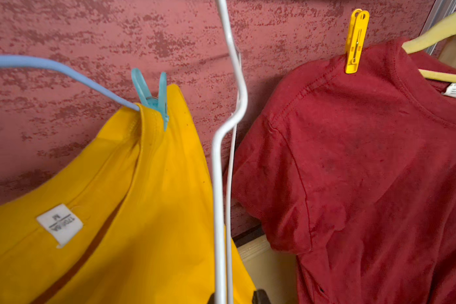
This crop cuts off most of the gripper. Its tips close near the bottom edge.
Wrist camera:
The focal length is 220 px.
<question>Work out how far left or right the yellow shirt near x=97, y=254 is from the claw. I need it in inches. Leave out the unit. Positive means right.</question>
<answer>-3.4</answer>
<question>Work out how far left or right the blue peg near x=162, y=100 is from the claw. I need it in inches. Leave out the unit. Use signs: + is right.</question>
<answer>-2.6</answer>
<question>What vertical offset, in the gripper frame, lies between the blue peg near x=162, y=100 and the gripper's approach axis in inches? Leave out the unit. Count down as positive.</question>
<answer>-2.3</answer>
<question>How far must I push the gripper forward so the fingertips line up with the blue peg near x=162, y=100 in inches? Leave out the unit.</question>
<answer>5.3</answer>
